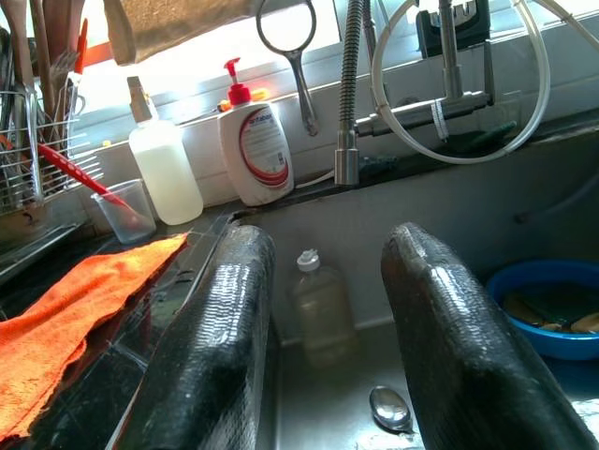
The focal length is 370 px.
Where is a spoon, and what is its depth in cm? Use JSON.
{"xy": [392, 409], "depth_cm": 42.8}
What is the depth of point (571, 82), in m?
0.518
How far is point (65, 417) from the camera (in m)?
0.222
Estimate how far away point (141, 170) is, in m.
0.520
